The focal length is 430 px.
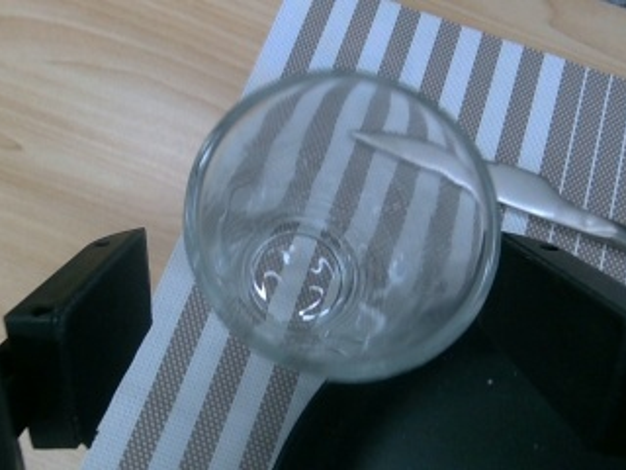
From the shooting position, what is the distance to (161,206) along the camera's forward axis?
19.0 cm

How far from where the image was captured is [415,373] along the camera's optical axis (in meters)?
0.174

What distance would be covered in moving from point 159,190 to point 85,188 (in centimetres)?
3.4

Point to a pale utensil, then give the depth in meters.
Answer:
(566, 208), 0.209 meters

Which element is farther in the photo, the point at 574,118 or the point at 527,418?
the point at 574,118

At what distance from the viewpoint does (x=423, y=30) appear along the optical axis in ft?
0.752

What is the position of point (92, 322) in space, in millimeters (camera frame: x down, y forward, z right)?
(15, 70, -38)

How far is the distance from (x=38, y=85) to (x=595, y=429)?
24.3cm

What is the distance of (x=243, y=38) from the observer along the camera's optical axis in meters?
0.216

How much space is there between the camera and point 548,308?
8.2cm

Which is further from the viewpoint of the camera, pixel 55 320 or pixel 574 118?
pixel 574 118

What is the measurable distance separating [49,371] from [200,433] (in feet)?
0.408

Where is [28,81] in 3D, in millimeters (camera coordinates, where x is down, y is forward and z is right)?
(-76, 196, -140)

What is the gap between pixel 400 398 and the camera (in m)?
0.173

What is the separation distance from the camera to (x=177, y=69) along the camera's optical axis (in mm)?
207

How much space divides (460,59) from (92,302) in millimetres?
220

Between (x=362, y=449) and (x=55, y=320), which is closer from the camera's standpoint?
(x=55, y=320)

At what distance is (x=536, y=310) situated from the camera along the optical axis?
0.085m
